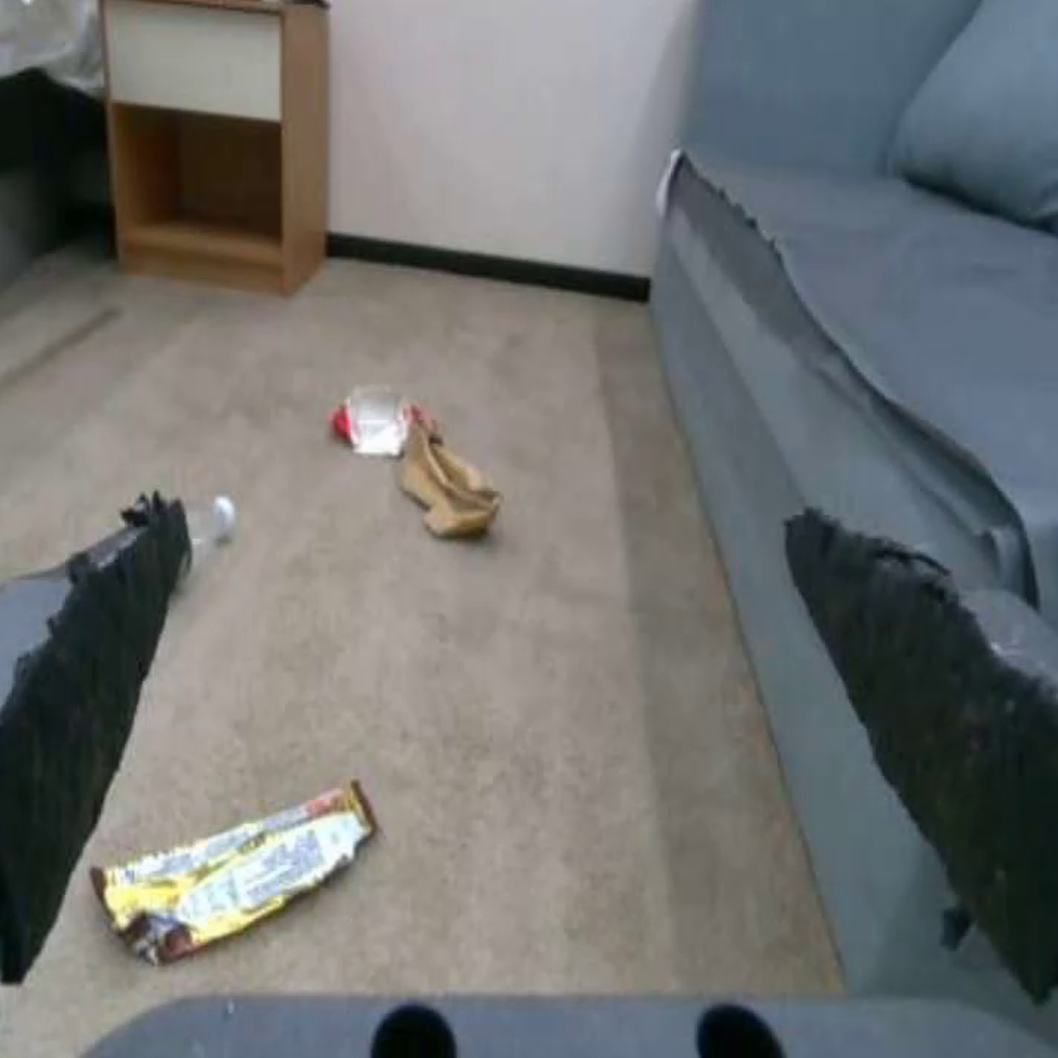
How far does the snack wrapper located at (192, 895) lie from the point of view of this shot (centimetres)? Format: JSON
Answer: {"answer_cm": 51.1}
